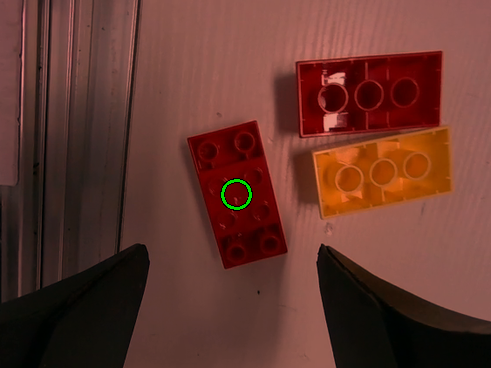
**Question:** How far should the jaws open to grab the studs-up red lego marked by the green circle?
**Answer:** ~0.032 m

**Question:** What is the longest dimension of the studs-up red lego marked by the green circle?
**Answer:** ~0.063 m

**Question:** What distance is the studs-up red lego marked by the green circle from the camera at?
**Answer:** ~0.156 m

